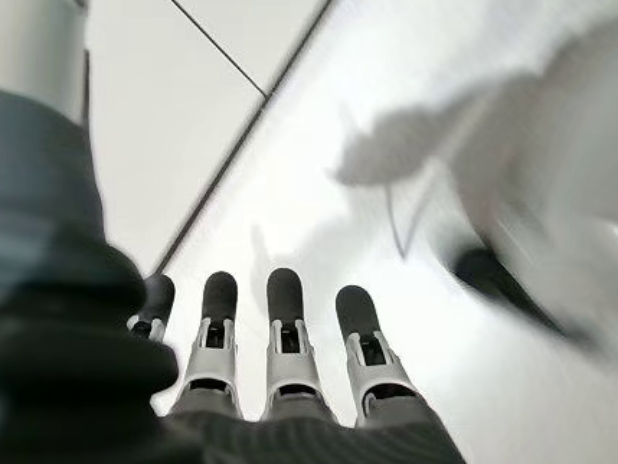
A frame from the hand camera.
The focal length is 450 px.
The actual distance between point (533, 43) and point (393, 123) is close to 7 in.
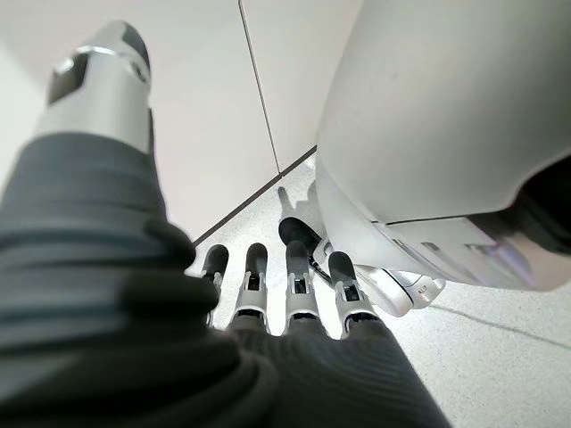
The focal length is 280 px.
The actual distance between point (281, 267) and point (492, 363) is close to 15 in.
